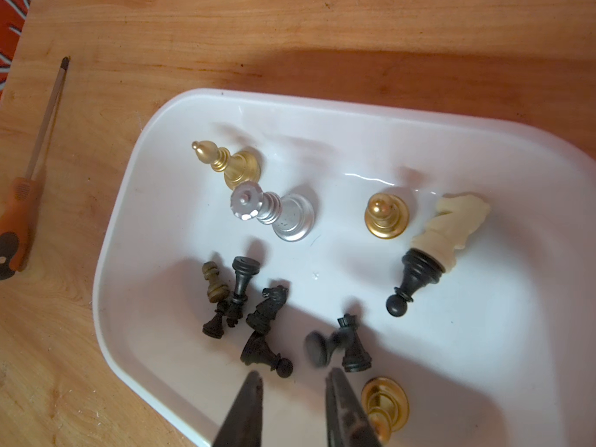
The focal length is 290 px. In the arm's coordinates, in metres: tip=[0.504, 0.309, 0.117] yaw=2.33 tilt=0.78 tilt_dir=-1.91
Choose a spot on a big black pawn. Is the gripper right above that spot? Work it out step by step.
Big black pawn: pixel (411, 281)
Going straight down, the gripper lands at: (358, 343)
Error right in the image ≈ 0.033 m
Error up in the image ≈ 0.033 m
Image right, in the arm's axes = (cos(yaw), sin(yaw)) = (cos(2.33), sin(2.33)) = (-0.688, 0.725)
Image up, in the arm's axes = (-sin(yaw), cos(yaw)) = (-0.725, -0.688)
Move = error right · image right + error up · image up = 0.033 · (-0.688, 0.725) + 0.033 · (-0.725, -0.688) = (-0.047, 0.001) m
New position = tip + move = (0.504, 0.309) + (-0.047, 0.001) = (0.457, 0.310) m
Distance to move = √((-0.047)² + 0.001²) = 0.047 m
Lined up (within 0.02 m)? 0.047 ≥ 0.02, so no
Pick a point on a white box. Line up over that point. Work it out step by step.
White box: pixel (520, 326)
Going straight down, the gripper lands at: (358, 343)
Error right in the image ≈ 0.081 m
Error up in the image ≈ 0.013 m
Image right, in the arm's axes = (cos(yaw), sin(yaw)) = (cos(2.33), sin(2.33)) = (-0.688, 0.725)
Image up, in the arm's axes = (-sin(yaw), cos(yaw)) = (-0.725, -0.688)
Move = error right · image right + error up · image up = 0.081 · (-0.688, 0.725) + 0.013 · (-0.725, -0.688) = (-0.065, 0.050) m
New position = tip + move = (0.504, 0.309) + (-0.065, 0.050) = (0.439, 0.359) m
Distance to move = √((-0.065)² + 0.050²) = 0.082 m
Lined up already (within 0.02 m)? 0.082 ≥ 0.02, so no
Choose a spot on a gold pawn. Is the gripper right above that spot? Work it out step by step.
Gold pawn: pixel (384, 215)
Going straight down, the gripper lands at: (358, 343)
Error right in the image ≈ 0.022 m
Error up in the image ≈ 0.066 m
Image right, in the arm's axes = (cos(yaw), sin(yaw)) = (cos(2.33), sin(2.33)) = (-0.688, 0.725)
Image up, in the arm's axes = (-sin(yaw), cos(yaw)) = (-0.725, -0.688)
Move = error right · image right + error up · image up = 0.022 · (-0.688, 0.725) + 0.066 · (-0.725, -0.688) = (-0.063, -0.029) m
New position = tip + move = (0.504, 0.309) + (-0.063, -0.029) = (0.441, 0.280) m
Distance to move = √((-0.063)² + (-0.029)²) = 0.069 m
Lined up (within 0.02 m)? 0.069 ≥ 0.02, so no
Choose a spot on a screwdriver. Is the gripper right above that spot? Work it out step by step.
Screwdriver: pixel (18, 199)
Going straight down, the gripper lands at: (358, 343)
Error right in the image ≈ -0.388 m
Error up in the image ≈ 0.121 m
Image right, in the arm's axes = (cos(yaw), sin(yaw)) = (cos(2.33), sin(2.33)) = (-0.688, 0.725)
Image up, in the arm's axes = (-sin(yaw), cos(yaw)) = (-0.725, -0.688)
Move = error right · image right + error up · image up = -0.388 · (-0.688, 0.725) + 0.121 · (-0.725, -0.688) = (0.179, -0.365) m
New position = tip + move = (0.504, 0.309) + (0.179, -0.365) = (0.683, -0.056) m
Distance to move = √(0.179² + (-0.365)²) = 0.407 m
Lined up (within 0.02 m)? 0.407 ≥ 0.02, so no
